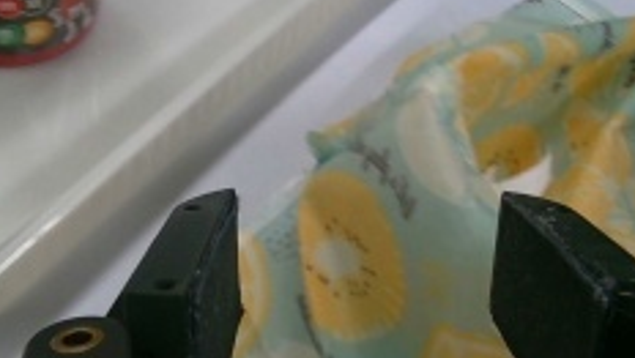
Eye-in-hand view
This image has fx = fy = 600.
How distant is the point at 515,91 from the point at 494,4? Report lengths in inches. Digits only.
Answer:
4.4
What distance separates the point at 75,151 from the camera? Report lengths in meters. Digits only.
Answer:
0.191
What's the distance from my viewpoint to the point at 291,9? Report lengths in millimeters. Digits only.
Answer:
250
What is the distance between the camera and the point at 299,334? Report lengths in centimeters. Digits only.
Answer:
16.7
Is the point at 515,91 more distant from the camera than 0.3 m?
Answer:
no
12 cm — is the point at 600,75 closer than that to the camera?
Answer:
no
